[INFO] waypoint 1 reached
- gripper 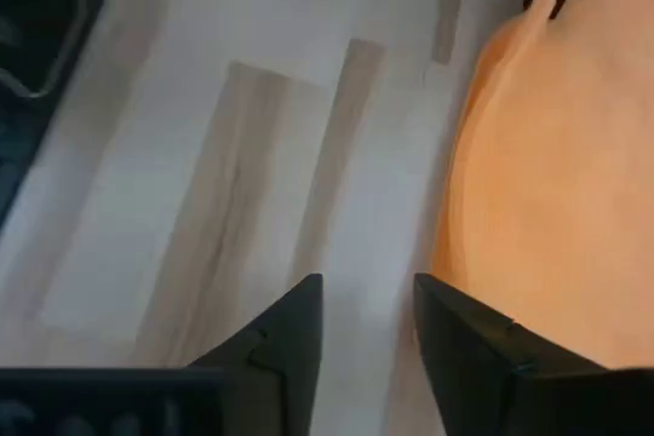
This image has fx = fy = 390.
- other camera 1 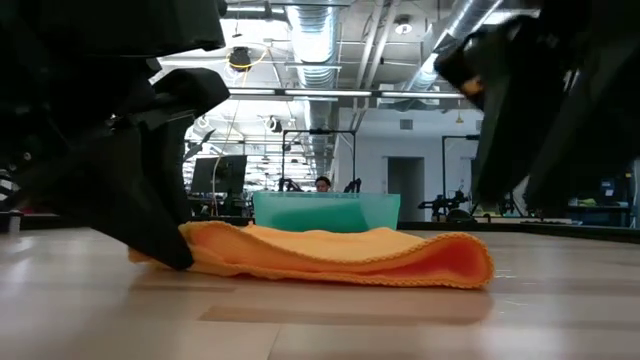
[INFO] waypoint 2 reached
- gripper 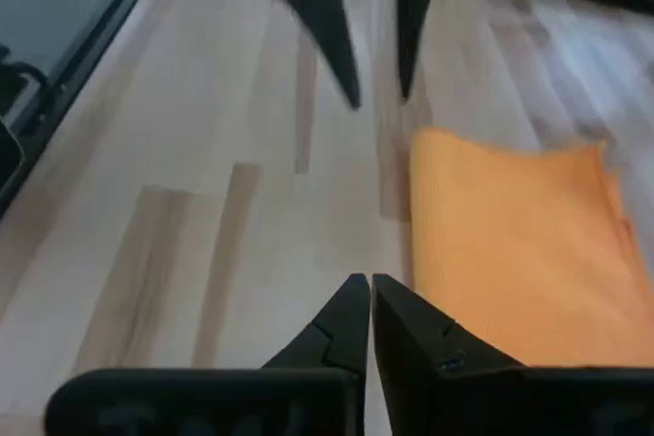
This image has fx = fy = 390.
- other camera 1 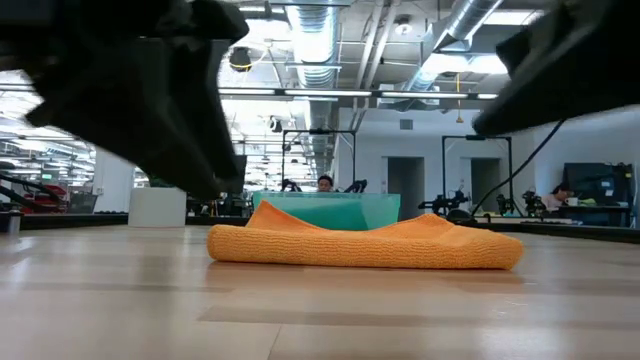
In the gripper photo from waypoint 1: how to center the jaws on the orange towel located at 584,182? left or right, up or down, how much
Correction is 3.7 in to the right and 0.6 in up.
